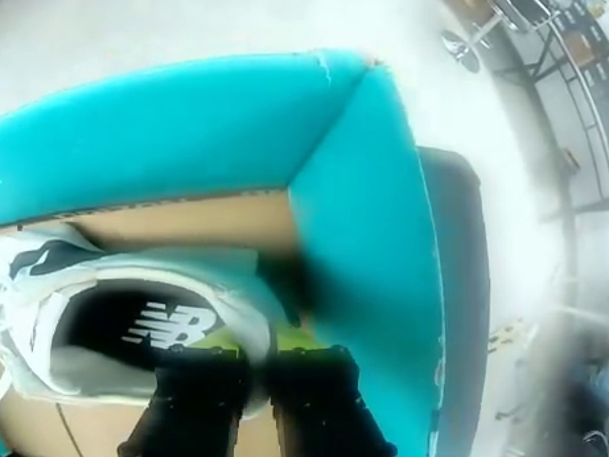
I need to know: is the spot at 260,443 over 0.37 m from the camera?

nope

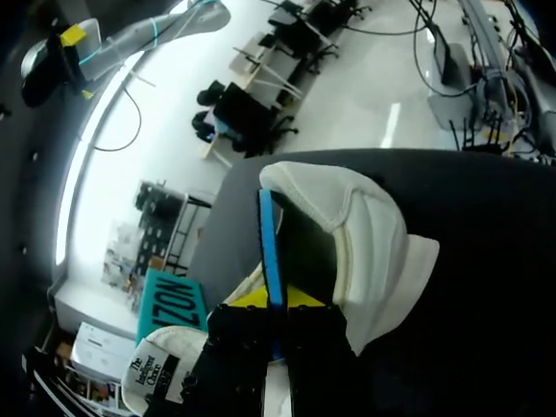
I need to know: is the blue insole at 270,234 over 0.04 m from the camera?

yep

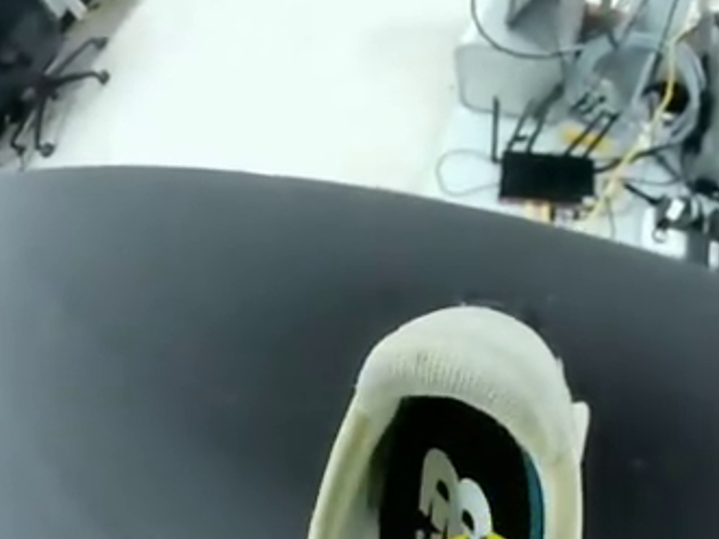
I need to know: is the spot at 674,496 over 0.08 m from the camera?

yep

